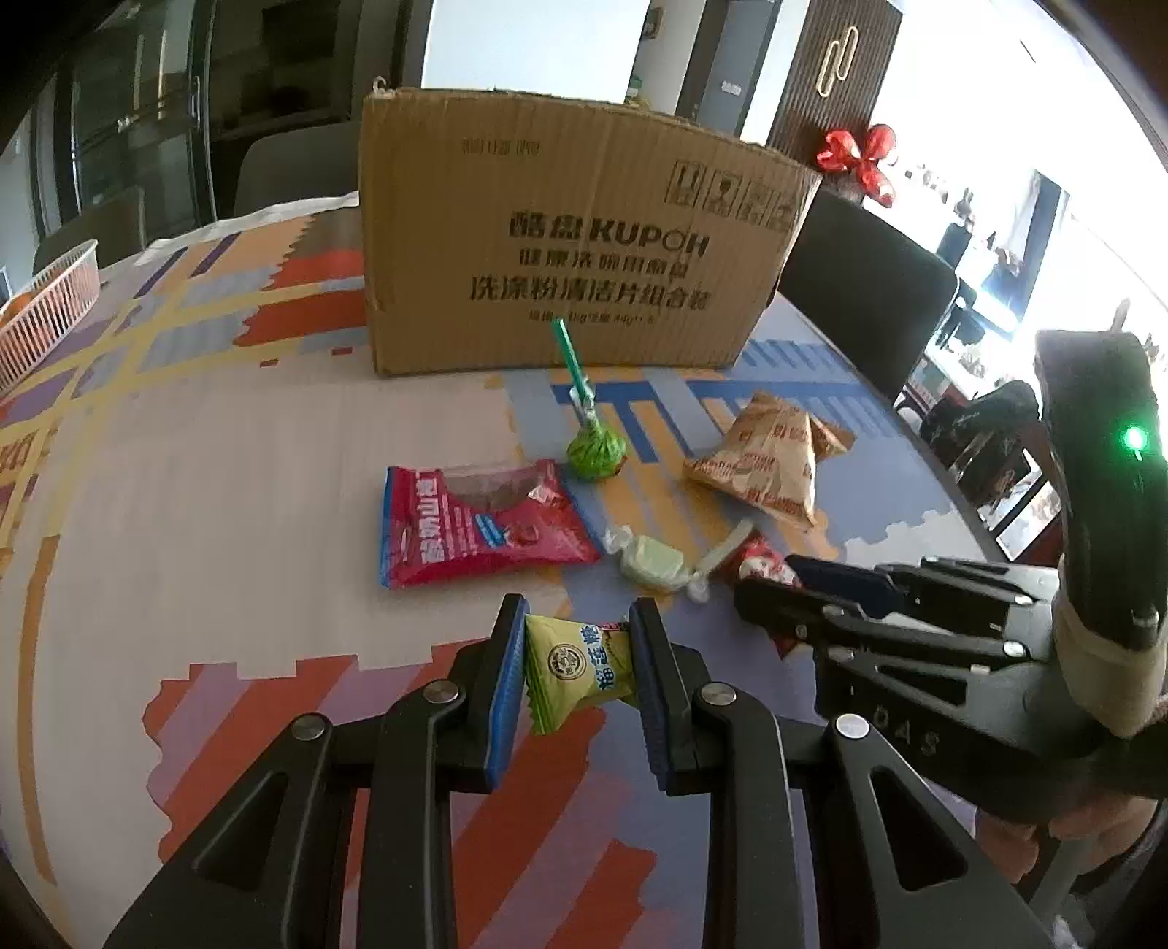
- Of the statements the green lollipop is nearer or the green-and-yellow candy packet at (x=574, y=663) is nearer, regarding closeness to the lens, which one is an error?
A. the green lollipop is nearer B. the green-and-yellow candy packet is nearer
- A
- Sweeping a ruler's edge bottom-to-top across the picture, which object does it meet first, the green lollipop or the green-and-yellow candy packet at (x=574, y=663)?
A. the green lollipop B. the green-and-yellow candy packet
- B
